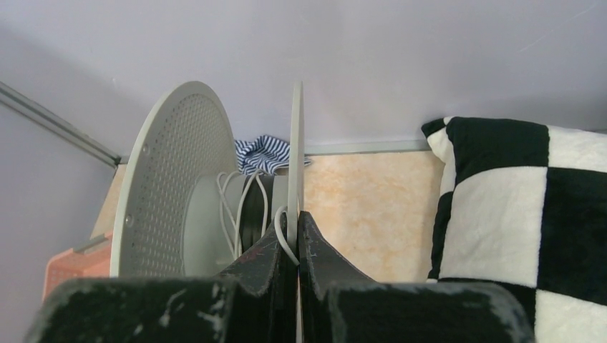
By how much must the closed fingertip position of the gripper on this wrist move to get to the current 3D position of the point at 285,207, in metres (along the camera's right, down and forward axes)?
(-0.005, -0.004, 0.000)

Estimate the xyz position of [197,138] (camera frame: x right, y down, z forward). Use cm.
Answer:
(-6.0, -2.0, 17.3)

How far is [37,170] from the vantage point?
710 mm

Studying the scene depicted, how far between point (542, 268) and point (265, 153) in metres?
0.533

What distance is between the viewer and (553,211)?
347mm

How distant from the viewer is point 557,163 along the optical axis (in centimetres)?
37.7

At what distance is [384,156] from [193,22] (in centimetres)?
43.3

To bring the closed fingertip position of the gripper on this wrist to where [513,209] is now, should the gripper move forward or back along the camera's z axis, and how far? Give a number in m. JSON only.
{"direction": "forward", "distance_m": 0.222}

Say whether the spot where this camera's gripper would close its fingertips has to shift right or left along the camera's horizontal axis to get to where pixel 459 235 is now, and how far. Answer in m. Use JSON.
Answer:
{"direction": "right", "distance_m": 0.220}

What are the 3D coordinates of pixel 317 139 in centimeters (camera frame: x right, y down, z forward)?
(3.2, -7.9, 71.8)

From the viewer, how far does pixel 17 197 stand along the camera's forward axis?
669 millimetres

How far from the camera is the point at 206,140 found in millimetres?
185

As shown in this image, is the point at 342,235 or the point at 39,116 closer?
the point at 342,235

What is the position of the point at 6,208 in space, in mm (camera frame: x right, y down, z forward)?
(-632, 74, 652)

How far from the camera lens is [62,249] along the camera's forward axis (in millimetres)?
759

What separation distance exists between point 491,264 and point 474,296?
394mm

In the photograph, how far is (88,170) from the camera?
0.829 metres

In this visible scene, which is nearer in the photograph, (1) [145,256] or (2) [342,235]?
(1) [145,256]

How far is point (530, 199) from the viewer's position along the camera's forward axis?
1.200 feet

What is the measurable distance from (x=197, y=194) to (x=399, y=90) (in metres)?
0.475

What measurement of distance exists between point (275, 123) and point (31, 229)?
0.607 meters

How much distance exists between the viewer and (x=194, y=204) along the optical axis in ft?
0.537

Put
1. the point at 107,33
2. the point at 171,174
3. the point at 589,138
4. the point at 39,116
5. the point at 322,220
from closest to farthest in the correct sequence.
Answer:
1. the point at 171,174
2. the point at 589,138
3. the point at 107,33
4. the point at 322,220
5. the point at 39,116

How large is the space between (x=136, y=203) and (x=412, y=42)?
461 millimetres

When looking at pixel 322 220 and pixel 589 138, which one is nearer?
pixel 589 138

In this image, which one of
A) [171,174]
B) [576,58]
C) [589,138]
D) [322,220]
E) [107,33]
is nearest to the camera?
[171,174]

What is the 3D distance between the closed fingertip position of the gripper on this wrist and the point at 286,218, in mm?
21
